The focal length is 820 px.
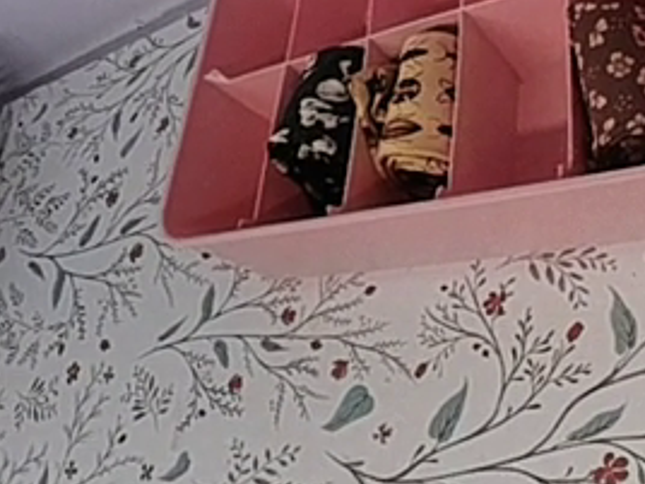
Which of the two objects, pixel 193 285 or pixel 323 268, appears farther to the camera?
pixel 193 285

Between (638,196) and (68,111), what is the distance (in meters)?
0.608

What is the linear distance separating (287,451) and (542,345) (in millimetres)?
157

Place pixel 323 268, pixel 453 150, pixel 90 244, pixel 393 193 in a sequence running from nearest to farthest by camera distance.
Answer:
pixel 453 150
pixel 393 193
pixel 323 268
pixel 90 244

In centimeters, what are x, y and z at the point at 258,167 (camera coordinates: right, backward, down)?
(-4.1, -52.1, -4.8)

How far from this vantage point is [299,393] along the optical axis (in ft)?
1.513

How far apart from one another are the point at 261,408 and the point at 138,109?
324 millimetres

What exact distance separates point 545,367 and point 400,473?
0.292ft

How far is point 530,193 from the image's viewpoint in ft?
1.050

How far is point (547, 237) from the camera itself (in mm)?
375

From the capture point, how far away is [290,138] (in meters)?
0.425

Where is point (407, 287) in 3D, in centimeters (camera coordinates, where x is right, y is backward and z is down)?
(4.6, -44.4, 2.5)

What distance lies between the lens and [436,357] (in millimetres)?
417

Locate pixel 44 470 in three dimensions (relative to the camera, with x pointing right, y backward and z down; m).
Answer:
(-0.203, -0.576, 0.175)

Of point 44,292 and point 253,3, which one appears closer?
point 253,3

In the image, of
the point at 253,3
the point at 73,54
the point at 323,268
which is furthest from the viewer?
the point at 73,54

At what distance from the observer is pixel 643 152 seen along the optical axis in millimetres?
318

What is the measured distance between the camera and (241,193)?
1.665ft

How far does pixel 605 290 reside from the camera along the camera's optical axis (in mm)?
372

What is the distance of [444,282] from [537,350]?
6.9cm

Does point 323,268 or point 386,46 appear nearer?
point 386,46

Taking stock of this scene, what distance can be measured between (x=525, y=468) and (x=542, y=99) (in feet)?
0.615

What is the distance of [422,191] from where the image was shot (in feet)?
1.412
